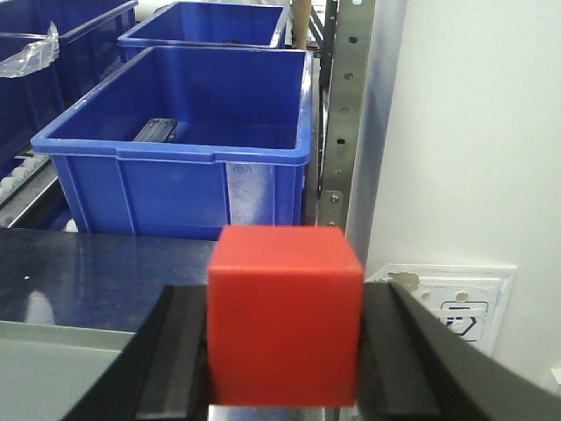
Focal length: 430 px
Operator: Which is nearer to us in this shot, the surface at [226, 108] or the red block at [285, 298]?
Robot: The red block at [285, 298].
Operator: Depth comparison between the surface at [207, 133] and the surface at [433, 353]: which is farther?
Robot: The surface at [207, 133].
Operator: what is distance of the surface at [521, 390] to the camera
(Unit: cm)
Robot: The surface at [521, 390] sits about 7.4 cm away.
Operator: whats closer to the camera the surface at [25, 318] or the surface at [336, 397]
Robot: The surface at [336, 397] is closer.
Operator: Quick one: depth of the surface at [396, 187], in cm?
Robot: Around 78.7 cm.
Operator: Can you estimate how far the surface at [433, 353] is from the red block at [285, 298], in cm?
Robot: Just about 3.0 cm.
